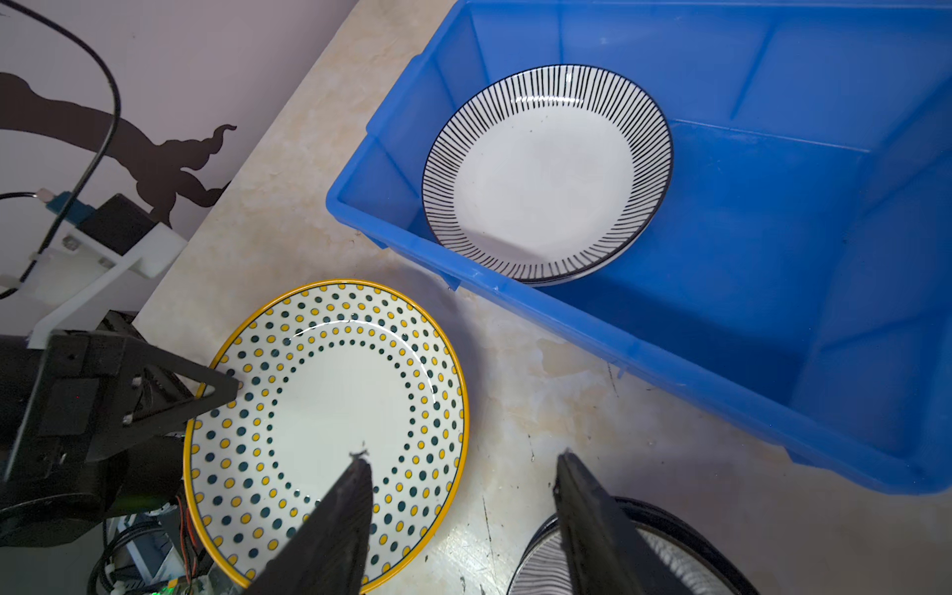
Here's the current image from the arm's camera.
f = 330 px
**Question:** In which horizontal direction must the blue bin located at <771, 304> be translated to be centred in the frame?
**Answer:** left

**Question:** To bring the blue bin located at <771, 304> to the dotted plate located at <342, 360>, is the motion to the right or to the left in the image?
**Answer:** left

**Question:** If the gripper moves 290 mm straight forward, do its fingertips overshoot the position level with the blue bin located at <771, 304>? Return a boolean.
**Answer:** true

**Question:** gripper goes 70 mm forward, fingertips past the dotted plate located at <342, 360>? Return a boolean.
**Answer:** false

